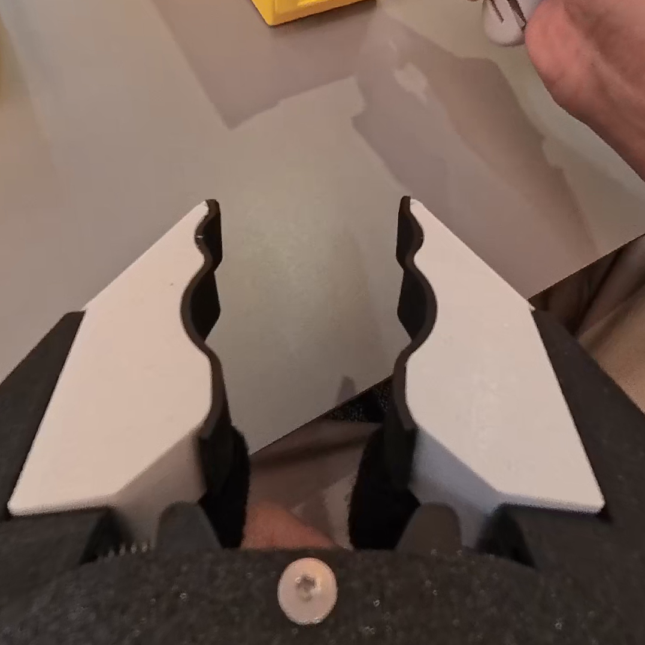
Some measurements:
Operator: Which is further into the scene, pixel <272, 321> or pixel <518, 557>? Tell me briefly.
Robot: Pixel <272, 321>, by depth.
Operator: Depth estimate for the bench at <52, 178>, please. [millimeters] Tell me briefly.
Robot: Around 216 millimeters.
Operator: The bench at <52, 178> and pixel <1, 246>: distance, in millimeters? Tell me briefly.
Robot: I'd say 38 millimeters.
